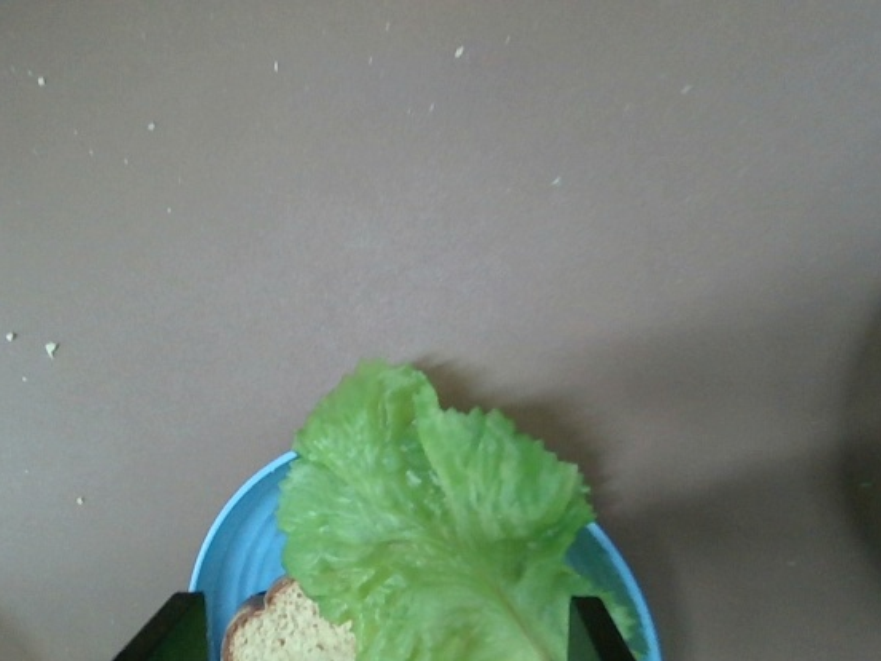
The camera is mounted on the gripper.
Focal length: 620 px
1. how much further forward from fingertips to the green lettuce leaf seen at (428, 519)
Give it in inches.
2.1 in
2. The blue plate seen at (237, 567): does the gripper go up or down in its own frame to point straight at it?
down
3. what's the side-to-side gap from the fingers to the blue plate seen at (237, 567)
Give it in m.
0.073 m left
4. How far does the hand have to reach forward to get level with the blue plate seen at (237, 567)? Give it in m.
0.098 m
